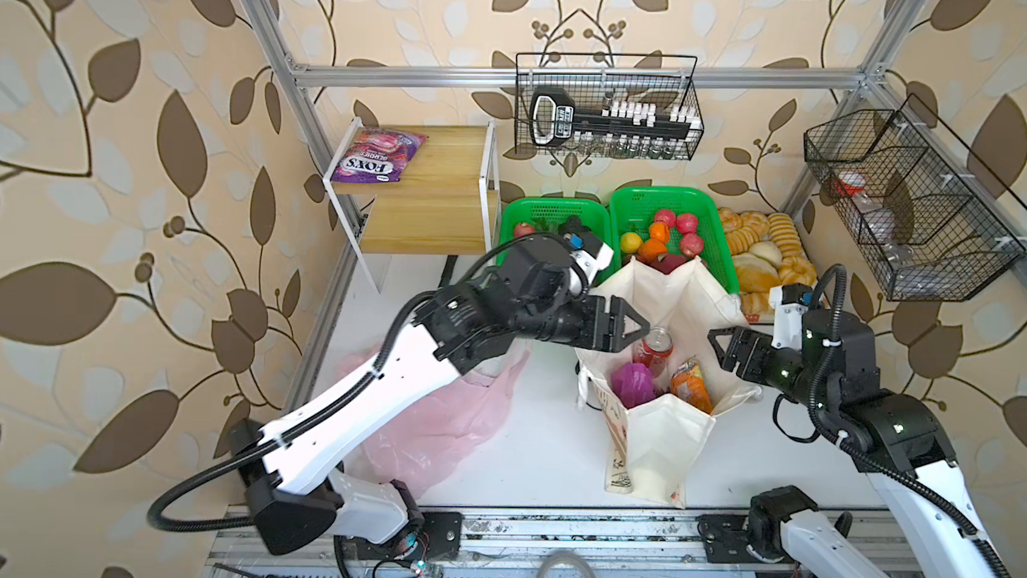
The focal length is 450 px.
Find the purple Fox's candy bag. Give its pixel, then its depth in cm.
(376, 155), 85.1 cm
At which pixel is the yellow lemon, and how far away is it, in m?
(631, 242), 1.125 m
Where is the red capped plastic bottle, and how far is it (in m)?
(850, 183), 0.818 m
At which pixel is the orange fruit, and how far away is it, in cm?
(659, 231), 113.8 cm
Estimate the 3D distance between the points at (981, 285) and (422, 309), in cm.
79.6
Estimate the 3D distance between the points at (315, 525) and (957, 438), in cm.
96.9
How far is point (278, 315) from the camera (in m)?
0.933
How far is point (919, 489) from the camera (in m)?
0.408
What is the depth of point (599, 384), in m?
0.659
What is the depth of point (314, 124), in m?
1.012
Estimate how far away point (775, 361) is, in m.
0.599
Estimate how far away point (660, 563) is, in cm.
73.7
